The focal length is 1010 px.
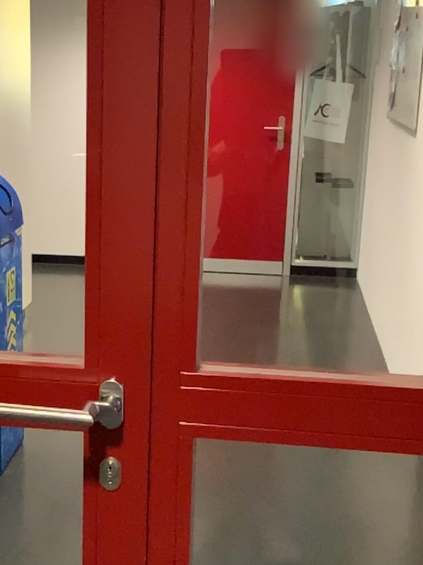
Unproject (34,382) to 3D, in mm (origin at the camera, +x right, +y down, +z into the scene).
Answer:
(-241, 135, 1351)

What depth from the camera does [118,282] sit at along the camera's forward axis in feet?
4.29

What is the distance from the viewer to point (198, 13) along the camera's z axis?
123cm

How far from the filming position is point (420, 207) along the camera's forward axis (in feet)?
13.5

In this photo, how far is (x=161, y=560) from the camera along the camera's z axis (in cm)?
139

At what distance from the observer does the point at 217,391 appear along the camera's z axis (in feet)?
4.40

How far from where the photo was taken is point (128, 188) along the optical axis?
1277 millimetres

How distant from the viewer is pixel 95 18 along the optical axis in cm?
121

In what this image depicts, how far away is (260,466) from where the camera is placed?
12.2 feet

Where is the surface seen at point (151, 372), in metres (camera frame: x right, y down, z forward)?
(-0.08, 0.12, 1.34)

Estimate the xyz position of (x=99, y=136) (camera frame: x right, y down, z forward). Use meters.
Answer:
(-0.14, -0.18, 1.27)

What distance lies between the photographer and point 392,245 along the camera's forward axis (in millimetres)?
4494
